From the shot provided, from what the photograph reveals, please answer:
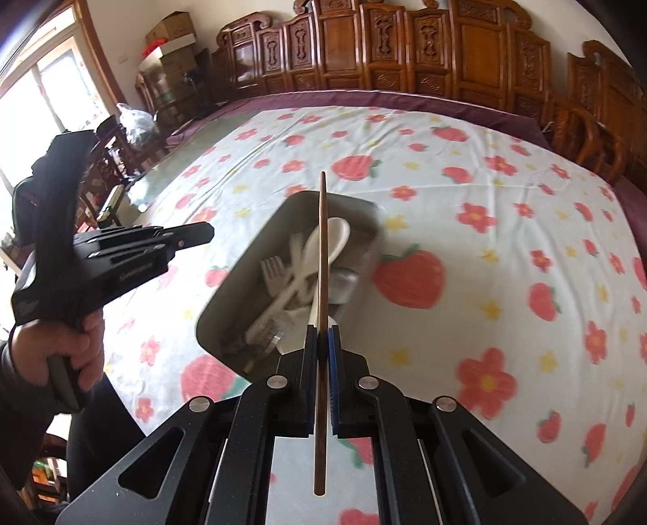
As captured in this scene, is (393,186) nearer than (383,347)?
No

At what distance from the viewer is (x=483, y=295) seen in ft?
0.731

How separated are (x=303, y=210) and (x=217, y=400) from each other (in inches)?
9.38

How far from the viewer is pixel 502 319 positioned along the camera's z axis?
0.203m

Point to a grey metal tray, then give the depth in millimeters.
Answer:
(251,258), 255 millimeters

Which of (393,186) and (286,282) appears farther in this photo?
(393,186)

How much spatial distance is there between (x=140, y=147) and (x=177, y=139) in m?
0.412

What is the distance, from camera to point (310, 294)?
0.244 meters

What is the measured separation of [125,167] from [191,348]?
1.558 meters

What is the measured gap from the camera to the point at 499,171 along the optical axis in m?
0.326

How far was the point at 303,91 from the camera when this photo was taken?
1.153 meters

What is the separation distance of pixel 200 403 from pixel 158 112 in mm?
1823

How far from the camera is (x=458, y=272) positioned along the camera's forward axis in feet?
0.800

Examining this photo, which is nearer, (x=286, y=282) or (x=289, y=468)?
(x=289, y=468)

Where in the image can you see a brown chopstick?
(322, 242)

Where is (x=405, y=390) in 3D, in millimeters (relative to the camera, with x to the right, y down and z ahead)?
(73, 103, 192)

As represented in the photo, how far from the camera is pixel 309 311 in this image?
9.13 inches

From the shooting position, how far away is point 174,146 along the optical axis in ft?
3.940

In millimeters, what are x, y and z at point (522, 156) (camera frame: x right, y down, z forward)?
(411, -239, 345)
